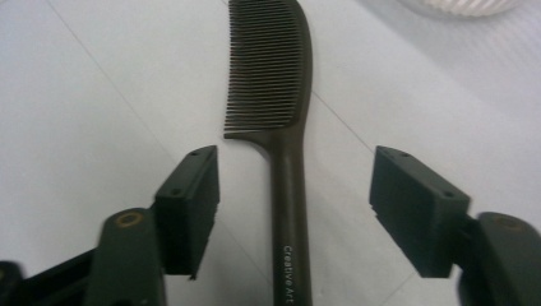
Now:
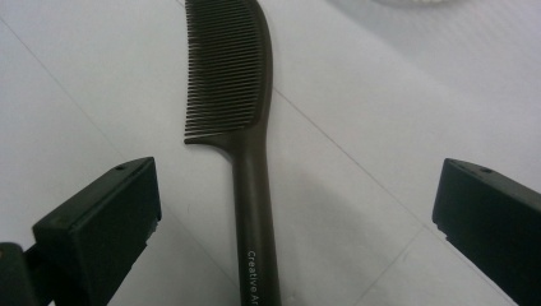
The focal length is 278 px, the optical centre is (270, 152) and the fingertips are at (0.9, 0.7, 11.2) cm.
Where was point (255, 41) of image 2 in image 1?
[297, 43]
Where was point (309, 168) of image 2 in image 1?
[343, 171]
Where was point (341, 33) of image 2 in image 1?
[379, 41]
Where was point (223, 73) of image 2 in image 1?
[265, 72]
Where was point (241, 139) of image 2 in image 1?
[281, 137]
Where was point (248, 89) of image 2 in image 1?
[288, 90]
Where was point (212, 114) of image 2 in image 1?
[252, 111]
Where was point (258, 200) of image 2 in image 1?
[295, 197]
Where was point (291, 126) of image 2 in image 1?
[327, 129]
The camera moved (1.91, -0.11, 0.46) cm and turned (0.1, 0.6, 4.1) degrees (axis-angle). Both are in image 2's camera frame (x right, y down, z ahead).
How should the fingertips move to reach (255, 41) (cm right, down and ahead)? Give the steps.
Same point in image 1: (297, 43)
Lens distortion: small
Corrected for the turn = (297, 43) rotated by (-0.1, -0.6, -4.1) degrees = (286, 42)
Parallax in x = 286 − 255 = 31 px
Pixels from centre = 286 − 270 = 16 px
Depth = (focal length × move right − pixels from centre × move ahead) ÷ parallax = (278 × 1.91 − 16 × 0.46) ÷ 31 = (530.98 − 7.36) ÷ 31 = 523.62 ÷ 31 = 16.9 cm
Right of the camera = (x − centre x) × depth ÷ focal length = (255 − 270) × 16.9 ÷ 278 = -0.9 cm
Down from the camera = (y − centre y) × depth ÷ focal length = (41 − 152) × 16.9 ÷ 278 = -6.7 cm
Offset = (right, down, depth) − fingertips = (-0.9, -6.7, 16.9) − (0.9, 0.7, 11.2) = (-1.8, -7.4, 5.7) cm
Between the fingers? no
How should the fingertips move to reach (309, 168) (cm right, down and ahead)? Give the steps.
Same point in image 1: (343, 171)
Lens distortion: small
Corrected for the turn = (343, 171) rotated by (-0.1, -0.6, -4.1) degrees = (341, 166)
Parallax in x = 341 − 309 = 32 px
Pixels from centre = 341 − 270 = 71 px
Depth = (focal length × move right − pixels from centre × move ahead) ÷ parallax = (278 × 1.91 − 71 × 0.46) ÷ 32 = (530.98 − 32.66) ÷ 32 = 498.32 ÷ 32 = 15.6 cm
Right of the camera = (x − centre x) × depth ÷ focal length = (309 − 270) × 15.6 ÷ 278 = 2.2 cm
Down from the camera = (y − centre y) × depth ÷ focal length = (168 − 152) × 15.6 ÷ 278 = 0.9 cm
Offset = (right, down, depth) − fingertips = (2.2, 0.9, 15.6) − (0.9, 0.7, 11.2) = (1.3, 0.2, 4.4) cm
Between the fingers? no
